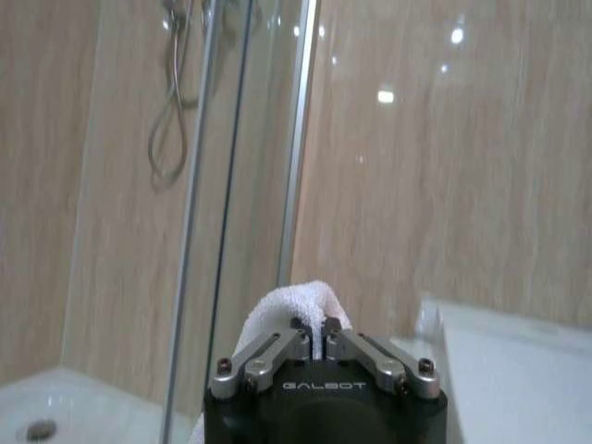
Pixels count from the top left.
How far back from the lens is point (158, 425)?
Roughly 955 mm.
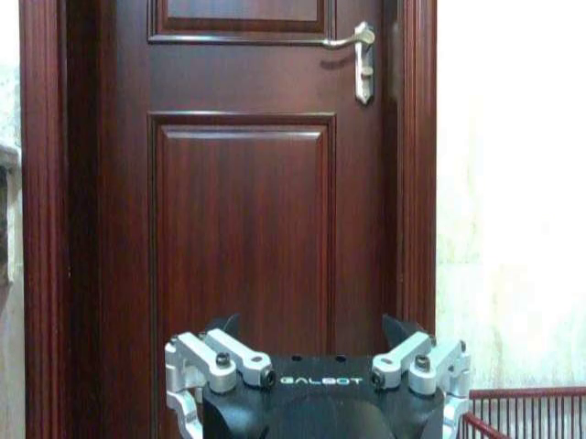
How far back from the lens is point (159, 47)?
Roughly 736 mm.
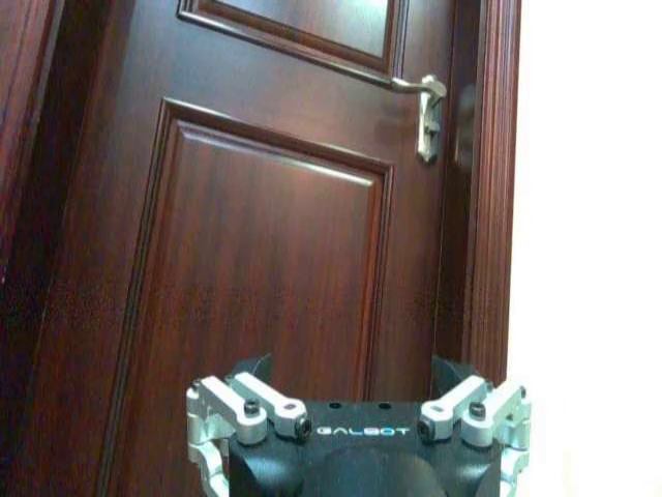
How far back from the lens is point (623, 343)?
Roughly 674 mm.
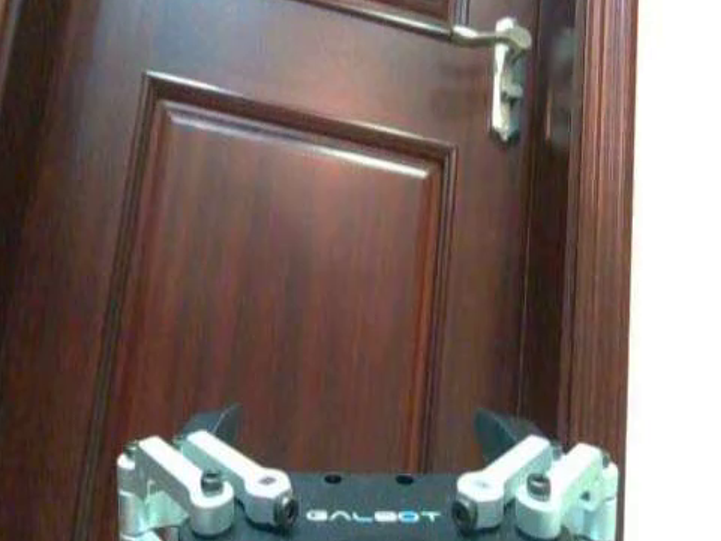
How far back from the lens is point (212, 385)?
Roughly 659 mm.
